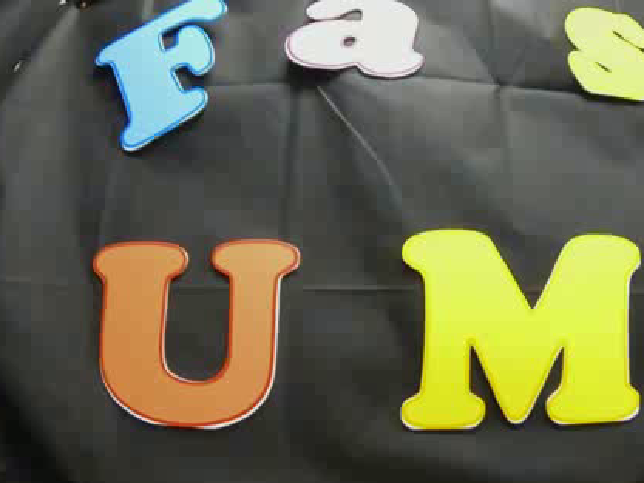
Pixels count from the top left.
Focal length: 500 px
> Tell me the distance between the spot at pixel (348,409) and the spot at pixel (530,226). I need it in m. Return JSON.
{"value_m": 0.357}
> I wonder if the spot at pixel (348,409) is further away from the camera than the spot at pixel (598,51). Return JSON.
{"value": false}
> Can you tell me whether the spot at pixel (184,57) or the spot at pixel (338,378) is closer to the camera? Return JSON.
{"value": "spot at pixel (338,378)"}
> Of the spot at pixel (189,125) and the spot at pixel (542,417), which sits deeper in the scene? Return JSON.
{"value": "spot at pixel (189,125)"}
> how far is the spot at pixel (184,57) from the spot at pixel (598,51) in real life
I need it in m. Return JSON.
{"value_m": 0.663}
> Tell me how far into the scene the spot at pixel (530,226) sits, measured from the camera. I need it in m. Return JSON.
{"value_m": 0.601}
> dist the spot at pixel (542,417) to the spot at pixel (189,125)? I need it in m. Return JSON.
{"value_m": 0.667}
